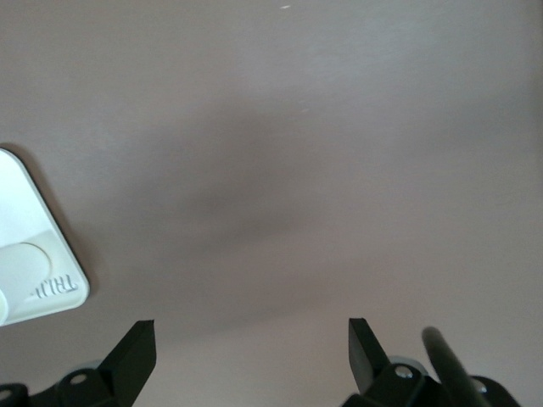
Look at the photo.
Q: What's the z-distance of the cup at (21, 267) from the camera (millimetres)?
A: roughly 419 mm
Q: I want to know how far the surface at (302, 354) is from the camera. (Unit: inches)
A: roughly 17.7 in
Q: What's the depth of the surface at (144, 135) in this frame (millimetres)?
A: roughly 364 mm
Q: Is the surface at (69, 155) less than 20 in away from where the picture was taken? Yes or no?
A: yes
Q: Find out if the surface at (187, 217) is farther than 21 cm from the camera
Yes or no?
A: yes
